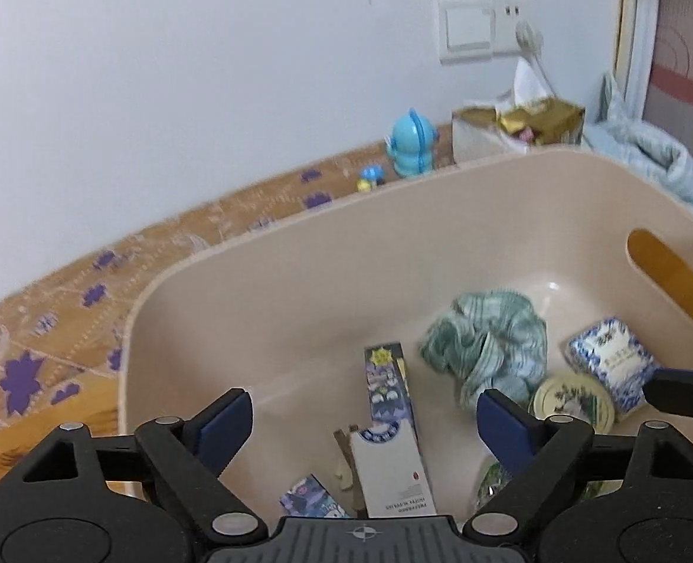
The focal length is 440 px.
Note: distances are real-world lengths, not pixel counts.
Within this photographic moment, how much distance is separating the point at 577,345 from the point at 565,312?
0.168ft

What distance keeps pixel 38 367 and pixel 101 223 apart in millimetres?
180

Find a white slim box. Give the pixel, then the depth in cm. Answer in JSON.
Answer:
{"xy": [392, 471], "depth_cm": 20.9}

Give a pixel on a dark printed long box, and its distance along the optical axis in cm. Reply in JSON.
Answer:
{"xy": [388, 382], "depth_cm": 25.7}

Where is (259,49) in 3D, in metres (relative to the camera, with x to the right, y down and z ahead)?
(-0.092, -0.239, 0.406)

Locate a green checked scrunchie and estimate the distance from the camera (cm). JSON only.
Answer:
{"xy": [490, 340], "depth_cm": 24.6}

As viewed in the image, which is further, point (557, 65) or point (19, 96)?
point (557, 65)

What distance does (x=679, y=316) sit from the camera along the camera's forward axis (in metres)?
0.217

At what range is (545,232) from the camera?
0.290 metres

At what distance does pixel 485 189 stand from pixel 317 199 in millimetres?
233

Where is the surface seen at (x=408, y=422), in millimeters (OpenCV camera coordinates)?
(32, 75, 224)

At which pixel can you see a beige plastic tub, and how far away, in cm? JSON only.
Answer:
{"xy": [574, 181], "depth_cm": 26.0}

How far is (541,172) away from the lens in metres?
0.259

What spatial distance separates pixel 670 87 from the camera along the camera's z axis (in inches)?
21.81

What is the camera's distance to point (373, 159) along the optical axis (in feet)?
1.648

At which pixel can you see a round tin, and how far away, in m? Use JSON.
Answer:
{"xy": [574, 403], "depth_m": 0.228}

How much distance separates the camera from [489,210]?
0.871 feet

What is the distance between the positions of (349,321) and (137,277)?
24.7 centimetres

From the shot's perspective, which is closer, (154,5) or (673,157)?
(154,5)

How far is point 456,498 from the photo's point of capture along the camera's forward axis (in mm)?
222

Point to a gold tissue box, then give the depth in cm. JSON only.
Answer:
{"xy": [534, 125], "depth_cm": 39.3}

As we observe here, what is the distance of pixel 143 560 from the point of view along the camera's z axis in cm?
4.8

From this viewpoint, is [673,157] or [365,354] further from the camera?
[673,157]
